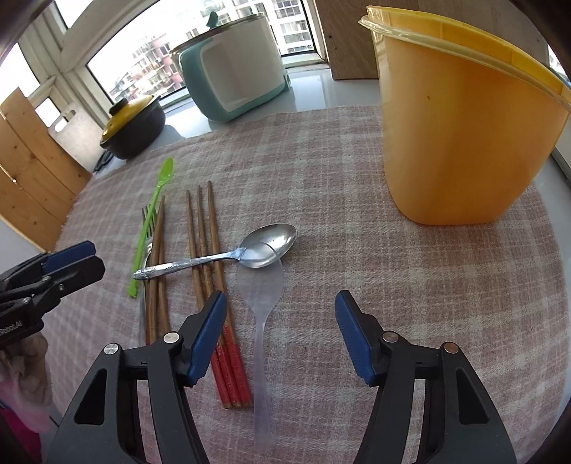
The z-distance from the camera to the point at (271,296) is 15 cm.
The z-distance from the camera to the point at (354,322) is 9 cm.
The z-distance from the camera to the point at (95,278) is 11 cm.
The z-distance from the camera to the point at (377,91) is 26 cm.
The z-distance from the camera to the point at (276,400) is 11 cm.
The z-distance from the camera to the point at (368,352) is 7 cm.
